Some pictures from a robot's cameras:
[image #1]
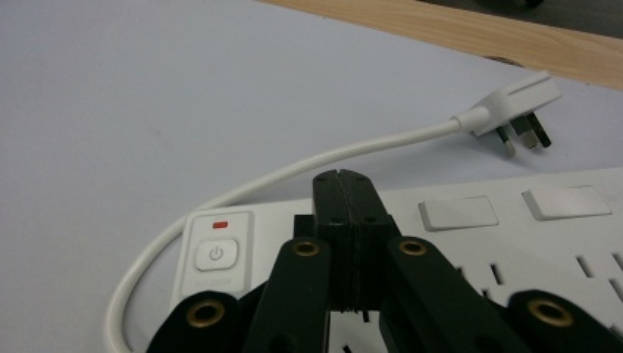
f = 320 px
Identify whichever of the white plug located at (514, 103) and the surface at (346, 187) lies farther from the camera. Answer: the white plug located at (514, 103)
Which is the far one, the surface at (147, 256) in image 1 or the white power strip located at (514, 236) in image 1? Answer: the surface at (147, 256) in image 1
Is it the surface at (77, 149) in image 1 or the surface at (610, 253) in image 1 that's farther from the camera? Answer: the surface at (77, 149) in image 1
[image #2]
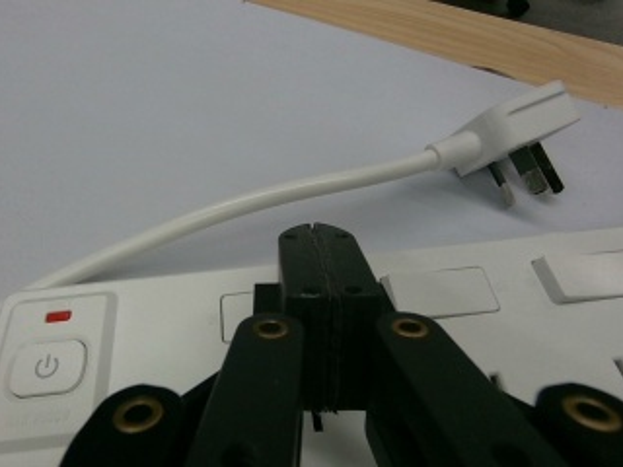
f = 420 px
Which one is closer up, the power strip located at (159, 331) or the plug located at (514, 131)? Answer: the power strip
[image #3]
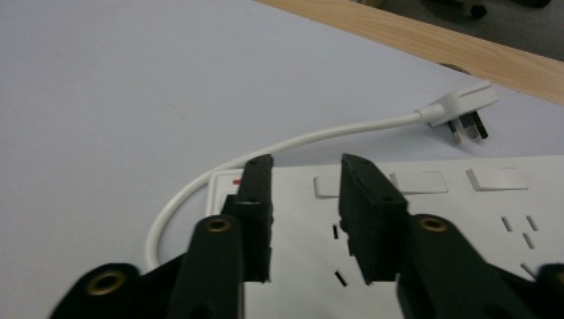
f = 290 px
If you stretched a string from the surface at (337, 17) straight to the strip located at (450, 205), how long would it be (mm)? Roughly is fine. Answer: 271 millimetres
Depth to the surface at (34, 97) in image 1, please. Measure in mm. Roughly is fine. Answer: 268 millimetres
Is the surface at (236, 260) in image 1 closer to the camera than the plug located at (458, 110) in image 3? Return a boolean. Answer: true
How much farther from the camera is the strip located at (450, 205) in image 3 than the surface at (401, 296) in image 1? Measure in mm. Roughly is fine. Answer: 92 millimetres
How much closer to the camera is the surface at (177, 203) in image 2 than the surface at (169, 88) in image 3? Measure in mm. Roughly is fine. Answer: 94 millimetres
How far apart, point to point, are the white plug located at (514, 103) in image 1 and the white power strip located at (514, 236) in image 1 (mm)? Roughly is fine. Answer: 70 millimetres
